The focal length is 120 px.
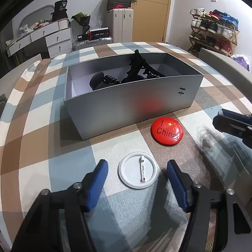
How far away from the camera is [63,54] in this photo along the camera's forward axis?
16.29 inches

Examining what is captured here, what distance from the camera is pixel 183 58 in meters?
0.36

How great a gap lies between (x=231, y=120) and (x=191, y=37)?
1.77 m

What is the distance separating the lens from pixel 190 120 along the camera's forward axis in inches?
6.51

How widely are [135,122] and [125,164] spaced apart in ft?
0.19

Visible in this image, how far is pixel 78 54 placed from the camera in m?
0.39

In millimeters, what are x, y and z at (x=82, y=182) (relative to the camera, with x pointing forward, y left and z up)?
(79, 34, -42)

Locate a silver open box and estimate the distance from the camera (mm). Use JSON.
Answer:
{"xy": [129, 102], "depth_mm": 128}

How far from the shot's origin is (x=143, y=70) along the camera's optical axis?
20.7 centimetres

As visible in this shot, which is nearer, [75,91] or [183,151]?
[183,151]

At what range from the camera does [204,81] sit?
255mm

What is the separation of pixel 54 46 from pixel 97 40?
611 millimetres

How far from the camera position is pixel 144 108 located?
5.70 inches

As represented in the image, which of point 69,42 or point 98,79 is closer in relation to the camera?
point 98,79

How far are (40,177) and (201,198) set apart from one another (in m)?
0.17

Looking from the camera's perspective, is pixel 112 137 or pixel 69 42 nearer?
pixel 112 137

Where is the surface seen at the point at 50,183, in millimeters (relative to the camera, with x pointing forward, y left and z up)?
(109, 91, -65)

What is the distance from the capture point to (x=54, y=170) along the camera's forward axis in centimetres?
11.9

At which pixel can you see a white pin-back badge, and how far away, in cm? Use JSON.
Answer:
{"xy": [138, 172], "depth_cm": 11.7}
